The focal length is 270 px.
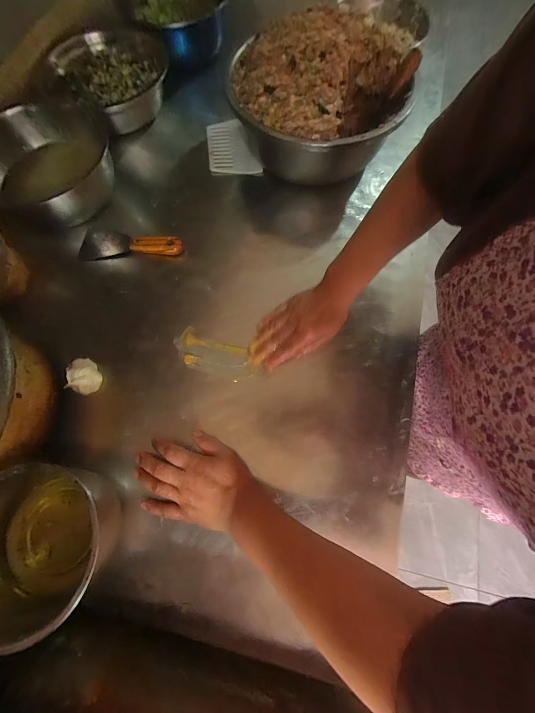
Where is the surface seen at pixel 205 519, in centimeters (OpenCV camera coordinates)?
(-7.7, 20.2, 33.4)

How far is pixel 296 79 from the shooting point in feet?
1.327

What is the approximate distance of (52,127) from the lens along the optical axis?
0.502 m

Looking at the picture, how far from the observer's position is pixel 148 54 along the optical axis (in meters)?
0.617

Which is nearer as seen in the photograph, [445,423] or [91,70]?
[445,423]

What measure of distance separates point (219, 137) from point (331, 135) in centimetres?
29.4

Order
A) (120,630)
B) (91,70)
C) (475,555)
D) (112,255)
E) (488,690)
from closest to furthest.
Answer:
(488,690), (120,630), (112,255), (91,70), (475,555)

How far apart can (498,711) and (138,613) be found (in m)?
0.402

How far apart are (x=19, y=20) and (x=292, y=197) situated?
0.624 metres

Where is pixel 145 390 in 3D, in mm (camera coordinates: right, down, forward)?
(-185, 52, 407)

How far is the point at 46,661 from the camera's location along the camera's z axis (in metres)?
0.285

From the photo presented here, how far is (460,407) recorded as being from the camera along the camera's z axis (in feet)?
0.715

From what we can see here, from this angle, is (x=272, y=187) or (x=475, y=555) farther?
(x=475, y=555)

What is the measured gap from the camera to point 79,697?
264mm

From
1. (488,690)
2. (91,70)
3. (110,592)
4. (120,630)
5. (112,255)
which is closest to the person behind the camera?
(488,690)

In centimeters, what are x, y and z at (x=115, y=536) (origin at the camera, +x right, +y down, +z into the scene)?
(-18.8, 22.2, 33.2)

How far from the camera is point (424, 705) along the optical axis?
5.77 inches

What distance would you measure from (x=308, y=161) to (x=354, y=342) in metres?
0.308

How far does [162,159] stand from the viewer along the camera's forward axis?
0.618m

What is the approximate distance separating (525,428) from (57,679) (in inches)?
18.84

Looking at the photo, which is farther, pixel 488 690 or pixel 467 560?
pixel 467 560

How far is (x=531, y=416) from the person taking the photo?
0.152m

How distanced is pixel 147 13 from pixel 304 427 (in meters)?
1.034
